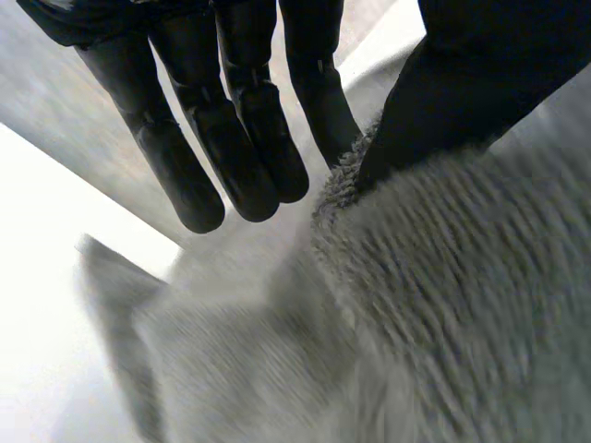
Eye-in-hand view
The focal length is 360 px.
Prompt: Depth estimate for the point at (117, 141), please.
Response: 47.1 cm, roughly.

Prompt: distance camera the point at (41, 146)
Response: Roughly 45.0 cm.

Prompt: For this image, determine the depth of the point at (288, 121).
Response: It's about 51.6 cm away.

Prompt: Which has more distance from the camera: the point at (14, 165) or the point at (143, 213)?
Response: The point at (143, 213), I'd say.

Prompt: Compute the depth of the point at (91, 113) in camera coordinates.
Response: 45.4 cm, roughly.

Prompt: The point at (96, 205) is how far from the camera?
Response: 45.3 cm, roughly.

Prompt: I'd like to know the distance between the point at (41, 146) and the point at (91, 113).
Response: They're about 7.5 cm apart.

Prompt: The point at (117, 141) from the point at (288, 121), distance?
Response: Around 23.0 cm, point to point.

